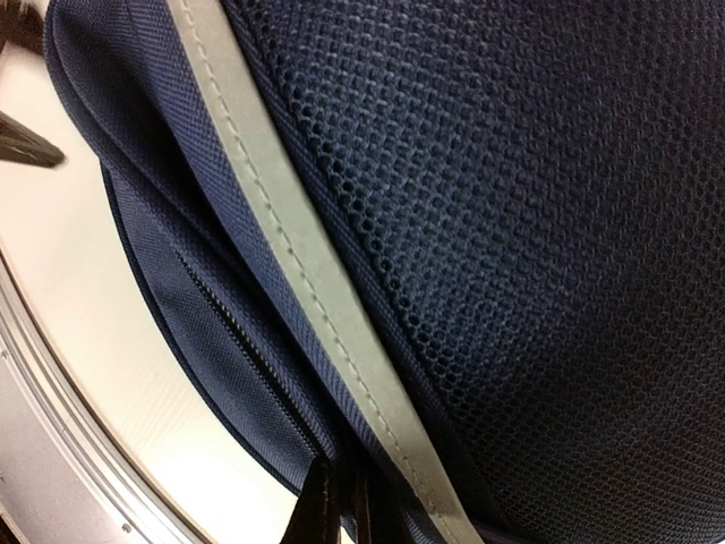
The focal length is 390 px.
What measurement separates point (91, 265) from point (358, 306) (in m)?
0.318

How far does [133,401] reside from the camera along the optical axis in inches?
11.33

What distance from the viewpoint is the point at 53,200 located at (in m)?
0.293

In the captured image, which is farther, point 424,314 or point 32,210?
point 32,210

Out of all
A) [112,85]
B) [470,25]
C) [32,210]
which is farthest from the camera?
[32,210]

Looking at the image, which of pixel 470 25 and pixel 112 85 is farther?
pixel 112 85

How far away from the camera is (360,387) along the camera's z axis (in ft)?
0.211

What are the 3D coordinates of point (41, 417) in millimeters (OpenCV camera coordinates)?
(-349, 161, 318)

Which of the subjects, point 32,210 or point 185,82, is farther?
point 32,210

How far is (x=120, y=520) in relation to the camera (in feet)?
0.996

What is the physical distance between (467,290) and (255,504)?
0.294 meters

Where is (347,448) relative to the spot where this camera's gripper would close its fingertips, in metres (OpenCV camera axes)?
(-0.004, -0.014, -0.017)

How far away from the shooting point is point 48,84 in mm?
287

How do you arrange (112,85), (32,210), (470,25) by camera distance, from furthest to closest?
1. (32,210)
2. (112,85)
3. (470,25)

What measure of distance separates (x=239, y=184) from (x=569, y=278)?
0.178 feet

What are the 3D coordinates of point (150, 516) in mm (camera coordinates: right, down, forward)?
(-197, 235, 291)

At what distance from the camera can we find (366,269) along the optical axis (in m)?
0.062

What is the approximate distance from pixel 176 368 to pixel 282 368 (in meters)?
0.233

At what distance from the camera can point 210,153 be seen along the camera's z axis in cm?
6.3

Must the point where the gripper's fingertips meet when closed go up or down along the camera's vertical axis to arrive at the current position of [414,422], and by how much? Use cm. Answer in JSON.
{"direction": "up", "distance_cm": 2.5}

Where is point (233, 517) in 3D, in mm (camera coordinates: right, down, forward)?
(-102, 207, 276)

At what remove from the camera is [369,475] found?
76 mm

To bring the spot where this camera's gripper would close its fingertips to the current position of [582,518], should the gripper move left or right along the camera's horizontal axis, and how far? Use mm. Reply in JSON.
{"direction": "right", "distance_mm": 48}

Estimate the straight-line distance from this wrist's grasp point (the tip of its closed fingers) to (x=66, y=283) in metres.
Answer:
0.341

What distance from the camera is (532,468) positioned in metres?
0.064

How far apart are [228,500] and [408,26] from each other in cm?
33.7

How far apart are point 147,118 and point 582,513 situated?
13.0 centimetres
